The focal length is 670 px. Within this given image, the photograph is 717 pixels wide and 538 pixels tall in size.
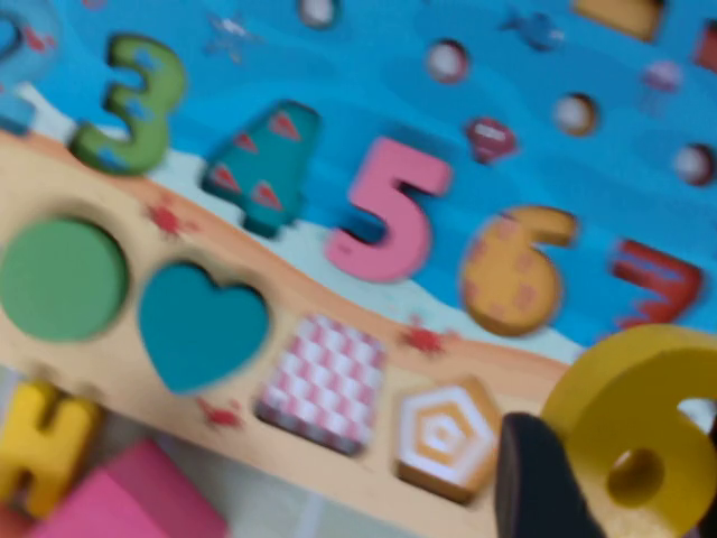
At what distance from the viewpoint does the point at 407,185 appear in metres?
0.193

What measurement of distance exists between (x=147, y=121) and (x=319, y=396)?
0.305ft

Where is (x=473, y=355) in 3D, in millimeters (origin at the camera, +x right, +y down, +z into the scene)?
(36, 23, 195)

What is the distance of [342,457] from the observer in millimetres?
198

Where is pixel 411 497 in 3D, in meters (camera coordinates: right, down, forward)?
(0.018, 0.065, 0.202)

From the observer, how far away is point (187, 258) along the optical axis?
0.637 ft

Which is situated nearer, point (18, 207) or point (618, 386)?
point (618, 386)

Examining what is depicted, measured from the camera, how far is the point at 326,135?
0.194 m

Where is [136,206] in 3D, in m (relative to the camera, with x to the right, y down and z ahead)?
(-0.061, -0.020, 0.194)

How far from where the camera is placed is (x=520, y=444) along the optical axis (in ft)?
0.326

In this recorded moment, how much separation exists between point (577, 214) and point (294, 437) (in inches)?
4.09

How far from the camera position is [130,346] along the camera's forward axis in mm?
195

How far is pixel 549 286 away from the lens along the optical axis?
19.5cm

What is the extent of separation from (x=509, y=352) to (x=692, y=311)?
5.4 cm

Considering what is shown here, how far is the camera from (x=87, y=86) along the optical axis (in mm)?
192

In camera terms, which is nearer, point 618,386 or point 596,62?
point 618,386

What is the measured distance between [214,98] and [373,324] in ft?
0.260

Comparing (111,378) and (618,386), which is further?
(111,378)

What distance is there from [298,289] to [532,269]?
0.068 m

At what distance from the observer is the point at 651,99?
0.193m

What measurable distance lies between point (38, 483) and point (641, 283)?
0.584 ft
